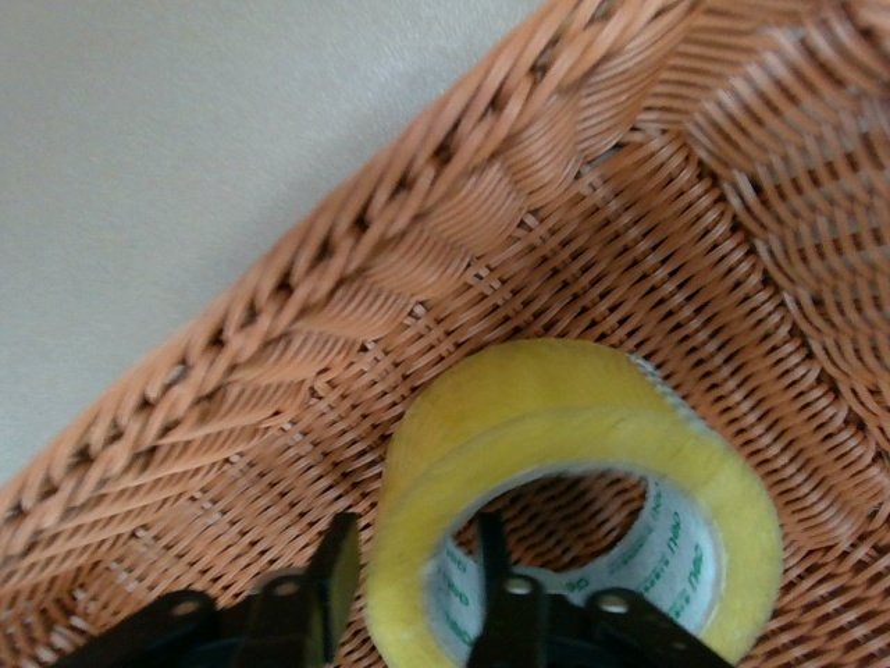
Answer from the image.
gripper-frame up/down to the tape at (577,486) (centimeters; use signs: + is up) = +0.6
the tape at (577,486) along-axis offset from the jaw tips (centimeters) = 3.3
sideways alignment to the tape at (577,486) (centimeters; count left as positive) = -5.7
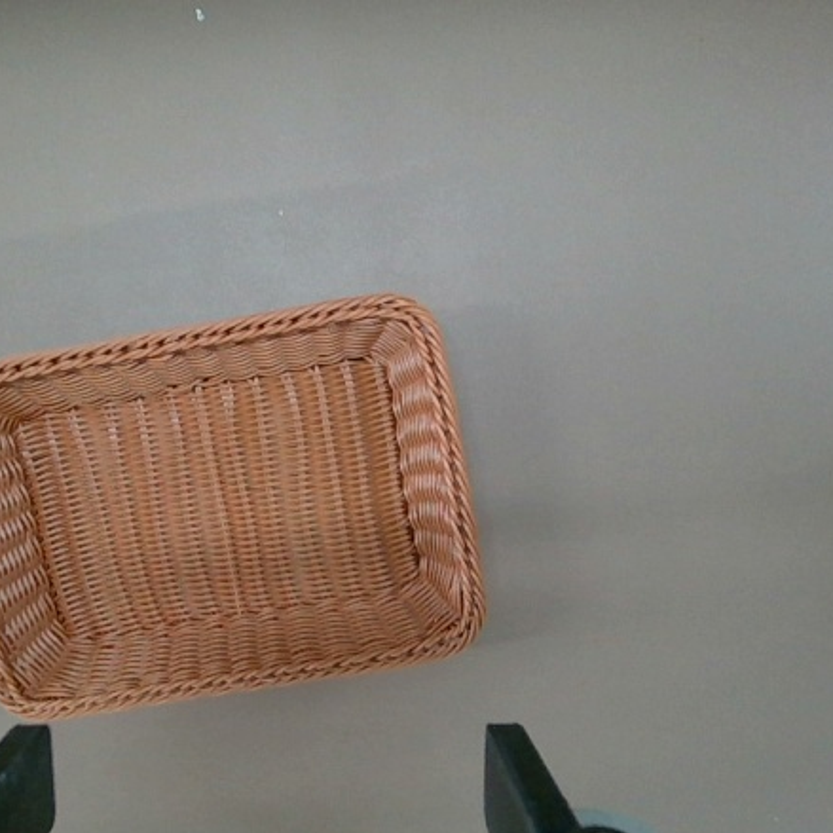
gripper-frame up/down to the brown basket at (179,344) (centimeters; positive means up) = +11.1
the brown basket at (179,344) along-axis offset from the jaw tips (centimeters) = 31.9
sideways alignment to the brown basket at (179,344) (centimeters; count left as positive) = +7.9
